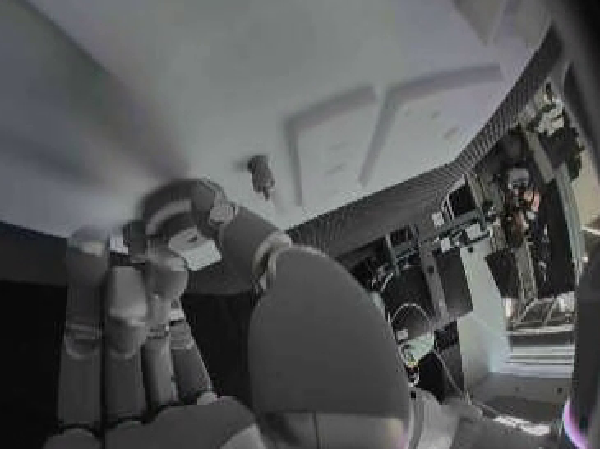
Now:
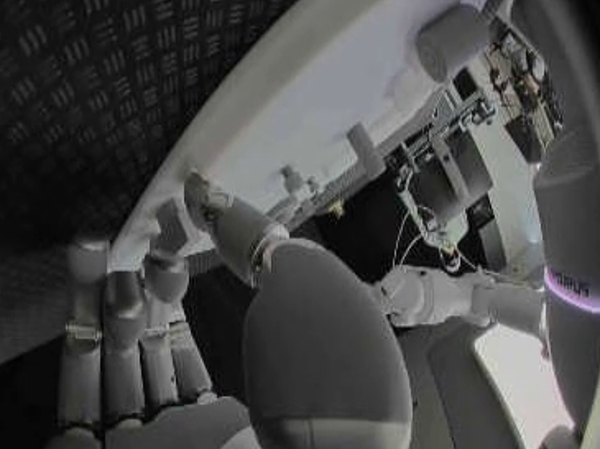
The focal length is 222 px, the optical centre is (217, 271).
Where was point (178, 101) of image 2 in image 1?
moved
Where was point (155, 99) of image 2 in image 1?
moved
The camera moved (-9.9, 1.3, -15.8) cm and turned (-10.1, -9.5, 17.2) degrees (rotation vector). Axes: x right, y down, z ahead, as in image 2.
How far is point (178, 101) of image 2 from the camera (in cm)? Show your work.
Match in image 1: it moved, so can't triangulate
Depth ≈ 7.3 cm
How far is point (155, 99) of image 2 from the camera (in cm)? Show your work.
Match in image 1: it moved, so can't triangulate
Depth ≈ 6.7 cm
